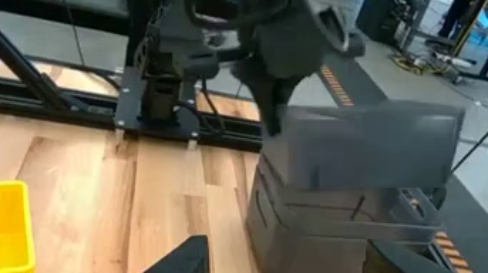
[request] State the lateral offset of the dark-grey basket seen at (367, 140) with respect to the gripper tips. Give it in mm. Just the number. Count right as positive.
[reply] 103
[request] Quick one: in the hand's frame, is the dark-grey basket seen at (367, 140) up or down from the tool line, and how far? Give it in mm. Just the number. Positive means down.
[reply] 71
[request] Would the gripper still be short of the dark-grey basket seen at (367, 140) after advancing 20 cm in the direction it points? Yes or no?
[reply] Yes
